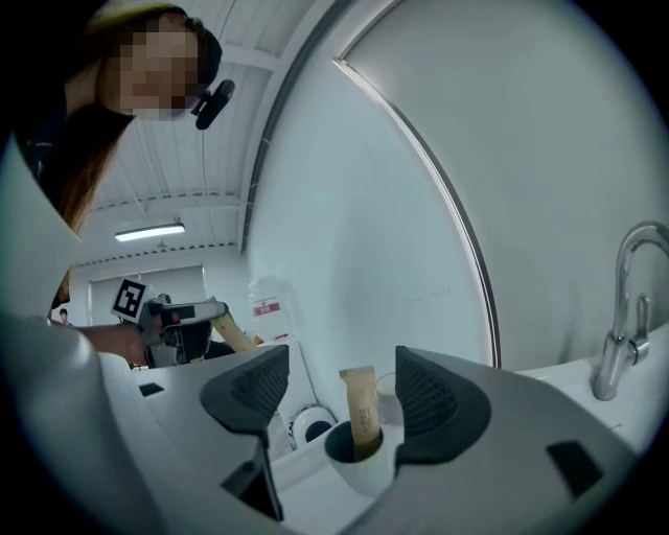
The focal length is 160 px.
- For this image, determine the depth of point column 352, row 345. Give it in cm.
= 60.1
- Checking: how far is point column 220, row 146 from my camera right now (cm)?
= 129.4
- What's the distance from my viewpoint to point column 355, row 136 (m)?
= 0.449
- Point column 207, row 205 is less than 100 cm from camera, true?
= no
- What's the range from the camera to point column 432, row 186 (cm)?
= 30.1
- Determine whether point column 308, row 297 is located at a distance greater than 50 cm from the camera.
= yes
